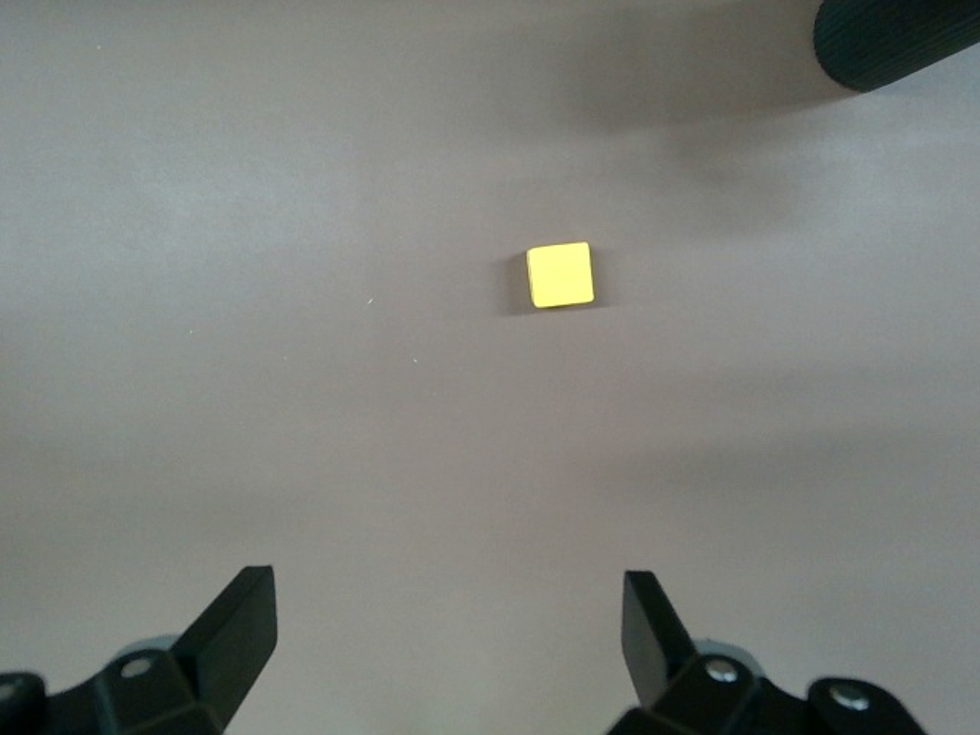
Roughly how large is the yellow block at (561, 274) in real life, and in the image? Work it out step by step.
Real size ≈ 5.0 cm
Edges: (528, 278), (589, 272)
Size in the image = √((589 − 528)² + (278 − 272)²) = 61 px
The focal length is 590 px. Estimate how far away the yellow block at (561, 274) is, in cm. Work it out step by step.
Distance = focal length × real size / size in the image = 590 × 5.0 / 61 = 48.4 cm
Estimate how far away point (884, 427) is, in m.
0.56
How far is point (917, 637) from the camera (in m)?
0.60
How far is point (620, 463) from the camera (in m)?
0.57
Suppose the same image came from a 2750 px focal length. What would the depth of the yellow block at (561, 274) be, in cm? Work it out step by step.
Distance = focal length × real size / size in the image = 2750 × 5.0 / 61 = 225.4 cm
